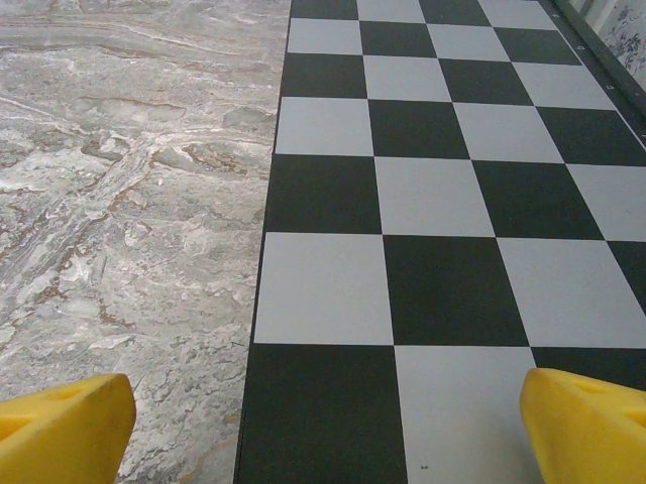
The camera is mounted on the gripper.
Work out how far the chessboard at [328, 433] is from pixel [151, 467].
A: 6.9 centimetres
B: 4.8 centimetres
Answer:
A: 6.9 centimetres
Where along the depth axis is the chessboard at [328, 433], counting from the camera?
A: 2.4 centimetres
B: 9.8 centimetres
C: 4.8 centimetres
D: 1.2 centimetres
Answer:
B: 9.8 centimetres
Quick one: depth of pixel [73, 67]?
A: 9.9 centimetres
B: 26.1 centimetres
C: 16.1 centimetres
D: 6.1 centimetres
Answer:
B: 26.1 centimetres
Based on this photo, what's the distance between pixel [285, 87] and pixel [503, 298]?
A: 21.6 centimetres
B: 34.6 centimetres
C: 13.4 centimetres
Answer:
C: 13.4 centimetres
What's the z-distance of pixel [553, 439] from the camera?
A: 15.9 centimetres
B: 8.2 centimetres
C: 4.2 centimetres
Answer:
B: 8.2 centimetres
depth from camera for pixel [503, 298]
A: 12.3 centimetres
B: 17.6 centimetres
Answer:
A: 12.3 centimetres
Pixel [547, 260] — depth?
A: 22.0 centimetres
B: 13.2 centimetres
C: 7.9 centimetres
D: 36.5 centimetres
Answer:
B: 13.2 centimetres
